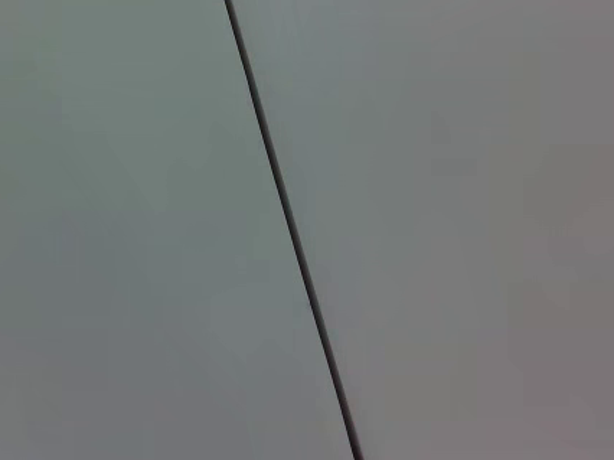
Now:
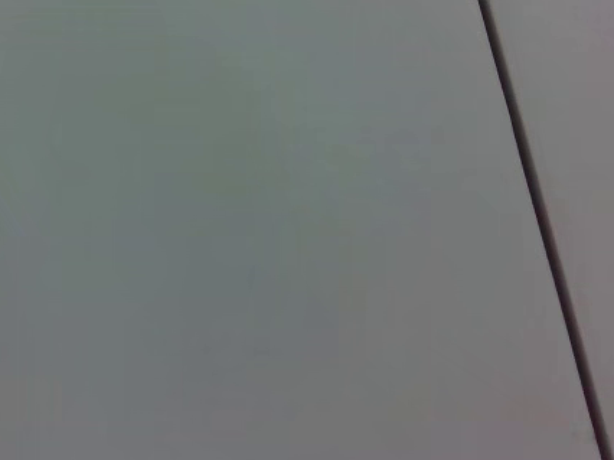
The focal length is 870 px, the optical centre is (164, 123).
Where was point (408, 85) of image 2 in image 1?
[177, 67]
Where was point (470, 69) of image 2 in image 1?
[221, 55]
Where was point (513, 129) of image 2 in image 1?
[252, 98]
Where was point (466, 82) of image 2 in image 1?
[218, 64]
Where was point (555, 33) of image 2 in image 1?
[279, 28]
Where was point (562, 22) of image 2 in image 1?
[283, 20]
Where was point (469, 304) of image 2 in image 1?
[224, 227]
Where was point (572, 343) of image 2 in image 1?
[297, 252]
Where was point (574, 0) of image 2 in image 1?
[291, 4]
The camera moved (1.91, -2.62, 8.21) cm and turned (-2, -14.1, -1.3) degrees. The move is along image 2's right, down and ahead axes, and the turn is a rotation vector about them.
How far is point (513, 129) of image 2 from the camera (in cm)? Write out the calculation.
In image 1: (252, 98)
Lens distortion: small
Without the rotation = (252, 98) rotated by (2, 14.1, 1.3) degrees = (480, 70)
Shift in y = 70 - 129 = -59 px
Pixels from centre = 70 - 123 = -53 px
Depth = (focal length · move down - pixels from centre · move ahead) / shift = (870 · (-2.62) - (-53) · 8.21) / (-59) = (-2279.4 - (-435.13)) / (-59) = -1844.27 / (-59) = 31.3 cm
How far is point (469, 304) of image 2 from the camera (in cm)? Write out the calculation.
In image 1: (224, 227)
Lens distortion: small
Without the rotation = (224, 227) rotated by (2, 14.1, 1.3) degrees = (445, 204)
Shift in y = 204 - 304 = -100 px
Pixels from centre = 204 - 123 = 81 px
Depth = (focal length · move down - pixels from centre · move ahead) / shift = (870 · (-2.62) - 81 · 8.21) / (-100) = (-2279.4 - 665.01) / (-100) = -2944.41 / (-100) = 29.4 cm
